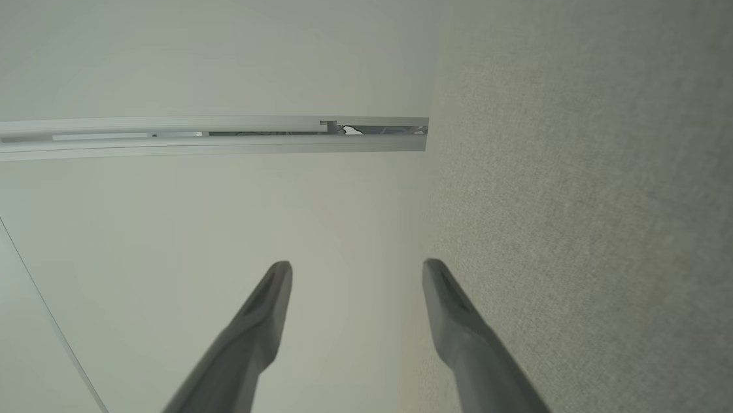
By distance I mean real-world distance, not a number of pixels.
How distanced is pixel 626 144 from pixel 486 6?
0.189 meters

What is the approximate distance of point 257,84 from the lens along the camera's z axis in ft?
1.948

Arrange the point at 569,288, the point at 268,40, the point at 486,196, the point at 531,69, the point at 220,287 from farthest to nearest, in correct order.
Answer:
the point at 220,287 > the point at 268,40 > the point at 486,196 > the point at 531,69 > the point at 569,288

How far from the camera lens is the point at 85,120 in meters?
0.571

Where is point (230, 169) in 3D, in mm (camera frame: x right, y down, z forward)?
(-265, -71, 625)

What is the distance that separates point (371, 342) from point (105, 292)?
63.5 cm

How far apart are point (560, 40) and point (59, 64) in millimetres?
762

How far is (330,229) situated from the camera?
70.3 centimetres

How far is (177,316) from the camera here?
728mm

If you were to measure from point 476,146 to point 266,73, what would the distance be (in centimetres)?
46.4

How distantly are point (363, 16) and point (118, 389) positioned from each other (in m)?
1.052

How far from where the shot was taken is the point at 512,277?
206 mm

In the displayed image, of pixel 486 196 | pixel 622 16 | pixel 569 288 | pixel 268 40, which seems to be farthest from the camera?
pixel 268 40

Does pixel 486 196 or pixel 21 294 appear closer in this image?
pixel 486 196

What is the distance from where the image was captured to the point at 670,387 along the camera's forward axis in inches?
4.48

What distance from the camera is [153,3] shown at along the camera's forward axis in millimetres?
530

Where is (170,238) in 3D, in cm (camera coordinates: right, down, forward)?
(-41.0, 6.8, 66.0)

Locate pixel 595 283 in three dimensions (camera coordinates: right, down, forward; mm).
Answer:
(101, 34, 144)

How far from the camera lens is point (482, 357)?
71mm

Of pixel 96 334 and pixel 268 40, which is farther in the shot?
pixel 96 334

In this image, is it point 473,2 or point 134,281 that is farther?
point 134,281

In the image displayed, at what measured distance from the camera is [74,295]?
2.223ft

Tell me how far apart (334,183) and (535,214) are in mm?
506
